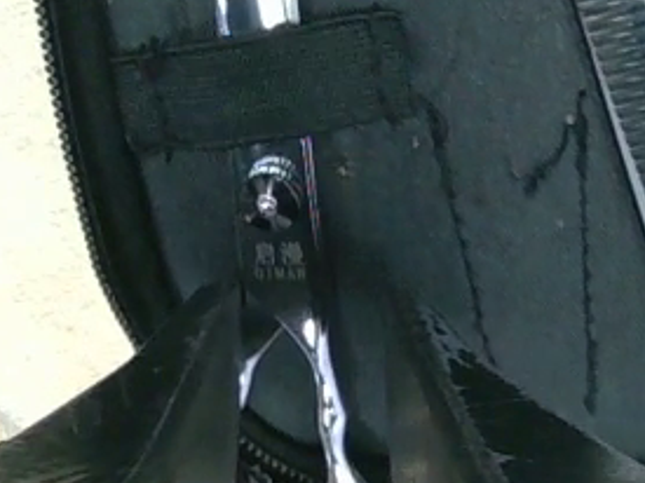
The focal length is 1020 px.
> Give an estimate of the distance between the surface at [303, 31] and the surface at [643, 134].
0.048 metres
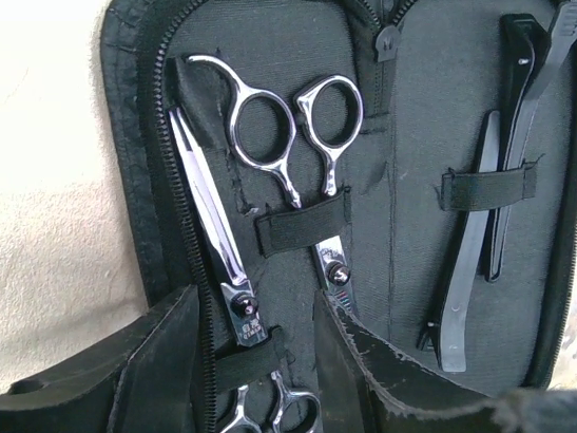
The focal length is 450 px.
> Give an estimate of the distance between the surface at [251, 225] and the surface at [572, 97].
0.174 metres
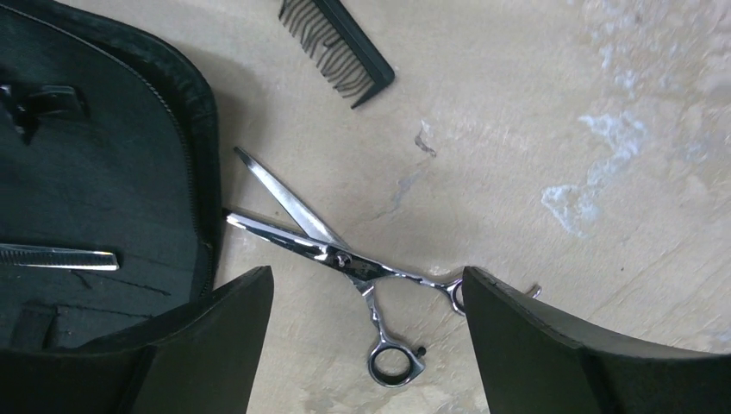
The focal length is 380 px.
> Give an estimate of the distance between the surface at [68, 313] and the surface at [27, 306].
0.020 metres
